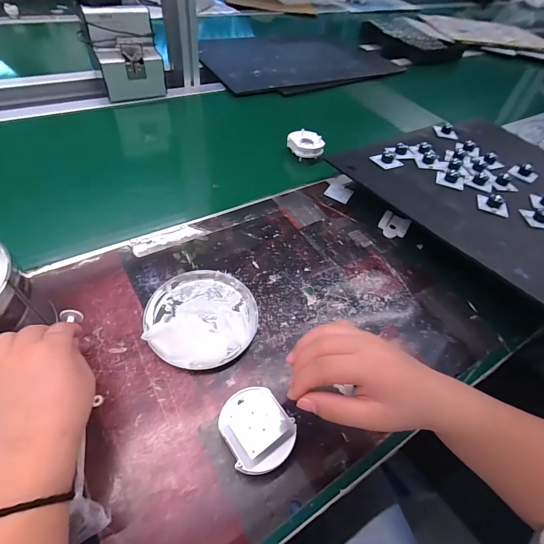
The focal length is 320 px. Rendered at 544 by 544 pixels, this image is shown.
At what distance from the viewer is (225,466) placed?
292 mm

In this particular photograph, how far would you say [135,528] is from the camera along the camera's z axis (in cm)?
26.1

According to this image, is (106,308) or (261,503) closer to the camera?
(261,503)

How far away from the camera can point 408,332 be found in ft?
1.334

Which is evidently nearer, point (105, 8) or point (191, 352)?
point (191, 352)

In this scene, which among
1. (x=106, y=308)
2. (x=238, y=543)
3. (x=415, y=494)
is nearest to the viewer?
(x=238, y=543)

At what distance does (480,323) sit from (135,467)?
0.439 m

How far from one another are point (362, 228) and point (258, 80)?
0.538 m

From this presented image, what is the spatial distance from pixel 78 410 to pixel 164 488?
0.106m

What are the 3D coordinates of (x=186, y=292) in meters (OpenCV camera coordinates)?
(-0.108, 0.026, 0.404)

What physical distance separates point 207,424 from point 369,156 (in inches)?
19.63

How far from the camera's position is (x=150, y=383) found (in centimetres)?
33.2

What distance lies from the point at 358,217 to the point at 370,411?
367 millimetres

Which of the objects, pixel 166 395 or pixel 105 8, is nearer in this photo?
pixel 166 395

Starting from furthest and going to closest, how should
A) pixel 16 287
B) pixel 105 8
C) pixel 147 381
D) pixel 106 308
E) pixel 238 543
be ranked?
pixel 105 8
pixel 106 308
pixel 147 381
pixel 16 287
pixel 238 543

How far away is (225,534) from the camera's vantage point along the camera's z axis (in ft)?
0.859

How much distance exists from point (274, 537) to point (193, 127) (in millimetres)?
874

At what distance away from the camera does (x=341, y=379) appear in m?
0.236

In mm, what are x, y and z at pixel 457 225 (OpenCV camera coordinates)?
(265, -67, 460)

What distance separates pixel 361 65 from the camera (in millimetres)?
950

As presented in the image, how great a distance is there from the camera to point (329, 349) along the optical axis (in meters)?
0.247

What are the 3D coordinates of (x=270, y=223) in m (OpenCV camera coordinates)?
(-0.003, -0.077, 0.502)

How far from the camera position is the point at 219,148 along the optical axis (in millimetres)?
895
